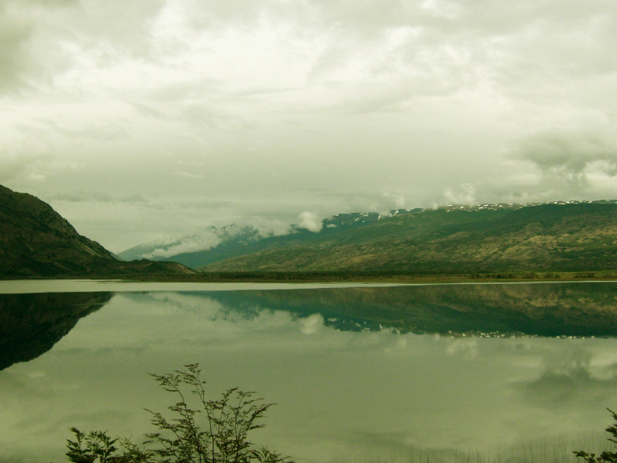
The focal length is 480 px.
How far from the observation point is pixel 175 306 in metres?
63.8

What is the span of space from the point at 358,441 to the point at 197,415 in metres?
6.02

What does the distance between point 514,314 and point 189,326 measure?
118ft

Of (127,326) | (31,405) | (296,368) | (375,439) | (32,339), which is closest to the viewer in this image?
(375,439)

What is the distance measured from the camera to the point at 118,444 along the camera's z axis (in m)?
14.6

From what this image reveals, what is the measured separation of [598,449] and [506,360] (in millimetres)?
15026

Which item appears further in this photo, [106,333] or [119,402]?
[106,333]

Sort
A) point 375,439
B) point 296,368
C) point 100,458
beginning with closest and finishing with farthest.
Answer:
1. point 100,458
2. point 375,439
3. point 296,368

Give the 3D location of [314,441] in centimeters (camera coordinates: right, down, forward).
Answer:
(17, 684, 1529)

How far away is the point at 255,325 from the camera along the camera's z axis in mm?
44862

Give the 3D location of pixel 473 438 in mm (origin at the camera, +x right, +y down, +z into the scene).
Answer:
(5506, 6956, 16090)

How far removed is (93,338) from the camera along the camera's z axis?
36.2 meters

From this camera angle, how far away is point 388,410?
19.2 meters

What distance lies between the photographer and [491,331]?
41964 millimetres

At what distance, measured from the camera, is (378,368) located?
88.5ft

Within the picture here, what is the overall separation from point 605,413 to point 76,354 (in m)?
28.7

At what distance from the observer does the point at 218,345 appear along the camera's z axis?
33.7m

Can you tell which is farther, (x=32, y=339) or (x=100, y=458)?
(x=32, y=339)

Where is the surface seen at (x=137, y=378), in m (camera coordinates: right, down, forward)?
(-8.82, 7.60, 23.94)

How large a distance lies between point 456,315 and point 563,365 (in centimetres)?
2573

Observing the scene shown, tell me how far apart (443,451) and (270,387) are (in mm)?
9545

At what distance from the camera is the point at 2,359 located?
28.2 m
